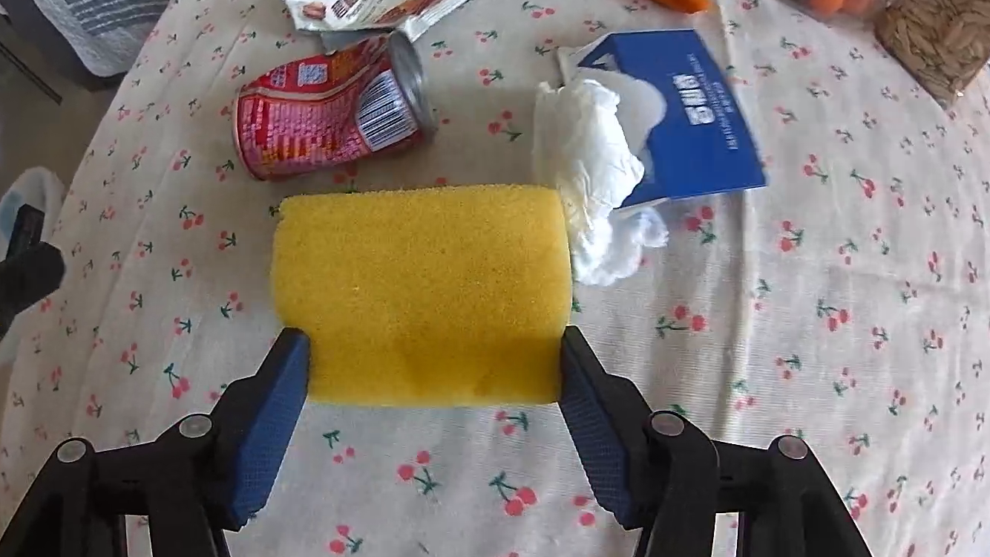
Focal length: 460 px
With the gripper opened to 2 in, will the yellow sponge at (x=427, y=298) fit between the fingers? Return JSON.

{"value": false}

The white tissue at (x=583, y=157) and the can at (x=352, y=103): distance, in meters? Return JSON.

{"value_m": 0.095}

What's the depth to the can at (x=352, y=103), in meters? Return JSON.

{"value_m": 0.183}

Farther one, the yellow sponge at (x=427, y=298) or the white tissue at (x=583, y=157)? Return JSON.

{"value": "white tissue"}

